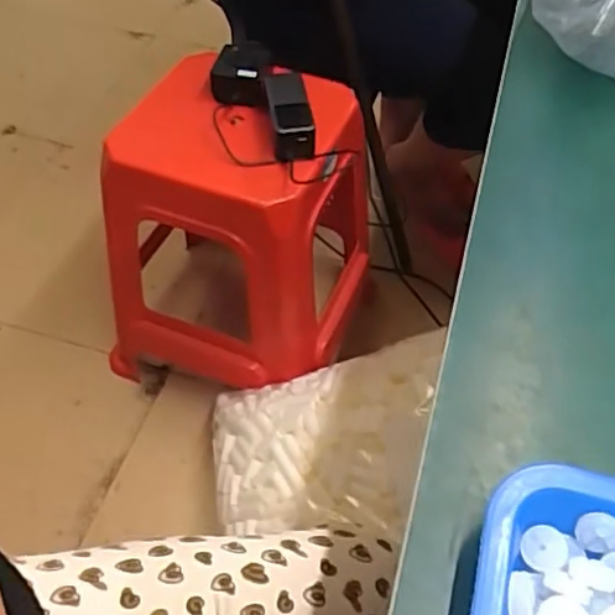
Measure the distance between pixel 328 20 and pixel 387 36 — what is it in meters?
0.113

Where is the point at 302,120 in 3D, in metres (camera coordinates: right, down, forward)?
(-0.007, -0.250, 0.936)

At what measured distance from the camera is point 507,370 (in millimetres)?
416

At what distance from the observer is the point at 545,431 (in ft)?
1.312

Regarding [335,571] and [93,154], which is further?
[93,154]

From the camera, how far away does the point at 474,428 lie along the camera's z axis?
15.53 inches

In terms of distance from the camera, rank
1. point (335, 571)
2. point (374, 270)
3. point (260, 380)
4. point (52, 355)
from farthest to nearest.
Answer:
point (374, 270) → point (52, 355) → point (260, 380) → point (335, 571)

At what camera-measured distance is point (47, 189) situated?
72.98 inches

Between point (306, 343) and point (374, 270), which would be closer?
point (306, 343)

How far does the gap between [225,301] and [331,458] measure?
659mm

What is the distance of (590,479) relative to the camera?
1.109 ft

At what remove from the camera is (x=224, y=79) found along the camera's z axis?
100.5cm

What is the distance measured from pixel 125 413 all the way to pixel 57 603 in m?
0.776

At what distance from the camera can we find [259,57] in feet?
3.507

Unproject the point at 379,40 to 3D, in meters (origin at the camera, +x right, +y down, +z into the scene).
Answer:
(0.129, -0.480, 1.251)

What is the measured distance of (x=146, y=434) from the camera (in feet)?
3.980

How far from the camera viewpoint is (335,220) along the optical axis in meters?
1.308

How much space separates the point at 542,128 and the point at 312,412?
55.2 cm

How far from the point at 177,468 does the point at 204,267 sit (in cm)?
50.0

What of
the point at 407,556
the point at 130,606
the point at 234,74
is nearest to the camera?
the point at 407,556

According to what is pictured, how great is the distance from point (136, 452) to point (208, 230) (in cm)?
43.3

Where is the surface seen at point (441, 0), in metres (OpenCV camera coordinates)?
(0.222, -0.510, 1.154)

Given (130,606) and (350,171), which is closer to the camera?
(130,606)
